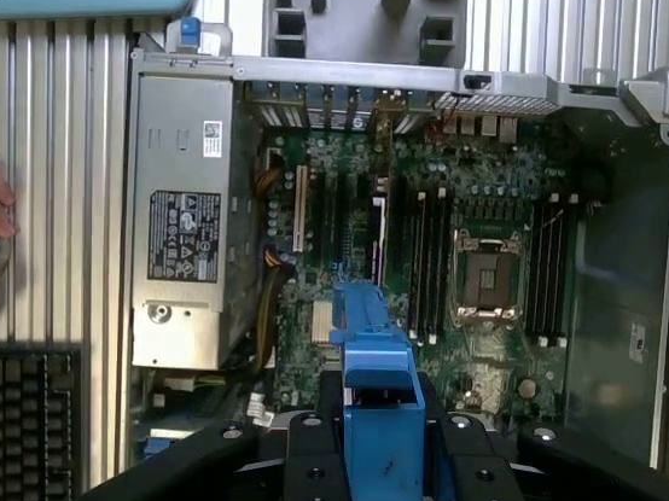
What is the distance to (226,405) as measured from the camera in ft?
1.388

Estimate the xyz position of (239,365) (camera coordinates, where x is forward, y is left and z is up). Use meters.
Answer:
(0.445, 0.088, -0.107)

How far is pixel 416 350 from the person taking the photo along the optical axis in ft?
1.634

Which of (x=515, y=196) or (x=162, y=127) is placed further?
(x=515, y=196)

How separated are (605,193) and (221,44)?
1.207 ft

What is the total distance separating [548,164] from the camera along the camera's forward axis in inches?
19.24

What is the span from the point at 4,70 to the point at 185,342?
38.1 centimetres

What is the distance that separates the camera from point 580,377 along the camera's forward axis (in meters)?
0.476

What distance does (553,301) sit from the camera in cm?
49.3

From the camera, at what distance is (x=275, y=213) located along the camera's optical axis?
18.95 inches

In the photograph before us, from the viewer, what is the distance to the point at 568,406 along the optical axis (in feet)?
1.628

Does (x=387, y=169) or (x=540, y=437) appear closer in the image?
(x=540, y=437)

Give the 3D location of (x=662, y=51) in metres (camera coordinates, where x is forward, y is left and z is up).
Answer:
(0.497, -0.352, 0.214)

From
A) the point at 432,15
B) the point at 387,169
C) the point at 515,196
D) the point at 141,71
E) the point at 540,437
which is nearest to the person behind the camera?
the point at 540,437

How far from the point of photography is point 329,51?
48.8cm

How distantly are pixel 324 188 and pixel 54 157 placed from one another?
0.291 meters

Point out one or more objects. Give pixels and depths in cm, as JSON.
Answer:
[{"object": "blue rail", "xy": [377, 411], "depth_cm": 11.9}]

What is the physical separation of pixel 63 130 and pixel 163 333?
29.3 centimetres
